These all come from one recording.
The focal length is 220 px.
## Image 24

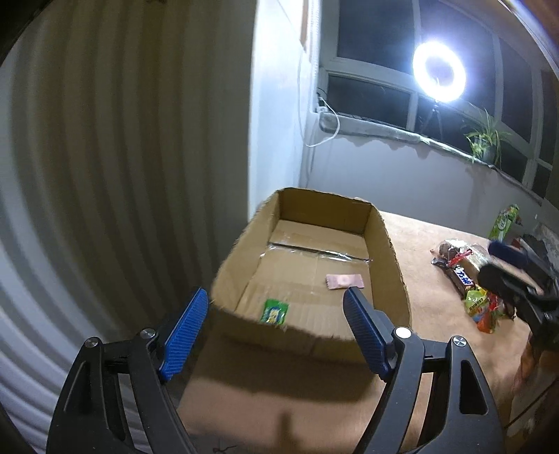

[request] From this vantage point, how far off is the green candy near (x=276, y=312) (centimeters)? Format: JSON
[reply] {"value_cm": 21.7}
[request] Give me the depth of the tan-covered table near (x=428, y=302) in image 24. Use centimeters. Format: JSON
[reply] {"value_cm": 23.1}
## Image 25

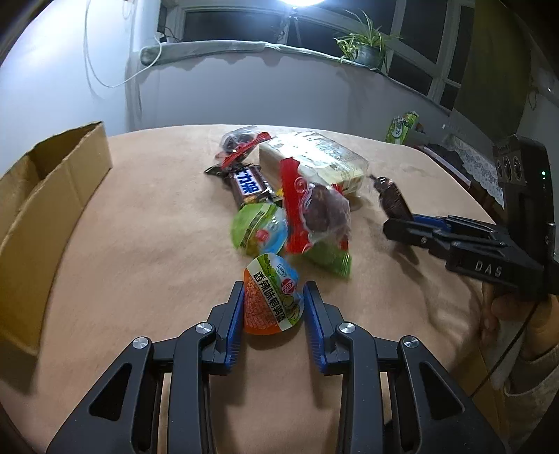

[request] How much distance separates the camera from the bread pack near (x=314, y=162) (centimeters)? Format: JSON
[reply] {"value_cm": 20.1}
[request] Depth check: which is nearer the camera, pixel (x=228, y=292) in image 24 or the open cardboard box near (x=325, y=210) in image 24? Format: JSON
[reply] {"value": "pixel (x=228, y=292) in image 24"}
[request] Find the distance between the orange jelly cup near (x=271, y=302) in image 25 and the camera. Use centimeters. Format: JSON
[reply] {"value_cm": 9.6}
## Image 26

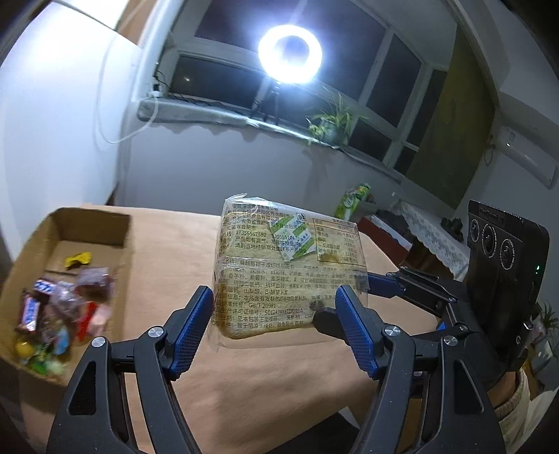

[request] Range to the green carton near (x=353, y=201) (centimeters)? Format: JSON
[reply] {"value_cm": 109.6}
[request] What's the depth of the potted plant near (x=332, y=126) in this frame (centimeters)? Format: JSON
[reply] {"value_cm": 86.9}
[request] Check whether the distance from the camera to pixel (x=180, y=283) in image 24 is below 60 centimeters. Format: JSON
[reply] {"value": true}
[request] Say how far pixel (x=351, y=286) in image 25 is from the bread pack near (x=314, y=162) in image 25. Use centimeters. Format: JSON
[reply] {"value_cm": 12.3}
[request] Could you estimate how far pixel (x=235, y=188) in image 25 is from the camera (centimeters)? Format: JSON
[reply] {"value_cm": 18.9}
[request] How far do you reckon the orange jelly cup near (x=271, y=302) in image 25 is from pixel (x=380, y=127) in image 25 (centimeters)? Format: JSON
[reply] {"value_cm": 103.6}
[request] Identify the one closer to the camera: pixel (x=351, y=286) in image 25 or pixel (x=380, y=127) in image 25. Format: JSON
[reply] {"value": "pixel (x=351, y=286) in image 25"}
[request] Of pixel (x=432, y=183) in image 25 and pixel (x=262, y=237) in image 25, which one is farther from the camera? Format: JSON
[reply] {"value": "pixel (x=432, y=183) in image 25"}
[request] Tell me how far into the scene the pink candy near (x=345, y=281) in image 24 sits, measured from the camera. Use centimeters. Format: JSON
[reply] {"value_cm": 26.1}
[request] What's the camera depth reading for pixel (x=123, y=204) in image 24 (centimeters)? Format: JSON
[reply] {"value_cm": 20.6}
